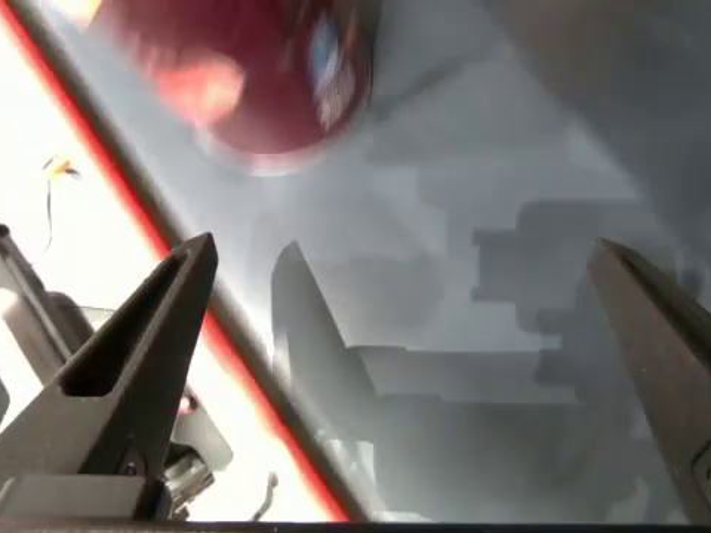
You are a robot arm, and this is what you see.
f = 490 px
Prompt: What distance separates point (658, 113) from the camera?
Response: I'd estimate 17 centimetres.

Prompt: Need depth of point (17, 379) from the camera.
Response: Point (17, 379) sits about 30 centimetres away.

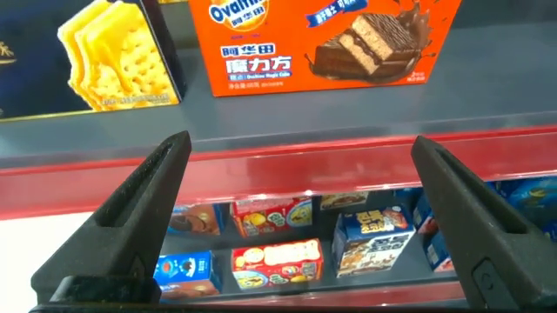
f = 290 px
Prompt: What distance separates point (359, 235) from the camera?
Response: I'd estimate 40 centimetres.

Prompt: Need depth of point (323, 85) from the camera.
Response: Point (323, 85) sits about 22 centimetres away.

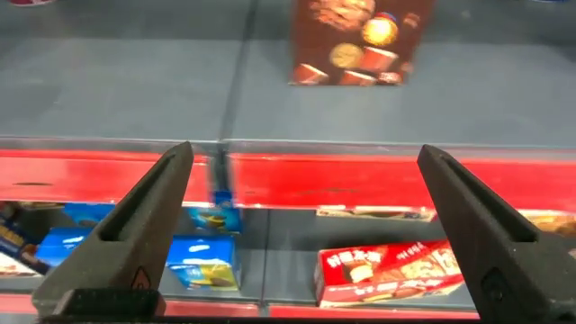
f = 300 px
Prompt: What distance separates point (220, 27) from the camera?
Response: I'd estimate 30 centimetres.

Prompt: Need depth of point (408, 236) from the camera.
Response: Point (408, 236) sits about 58 centimetres away.

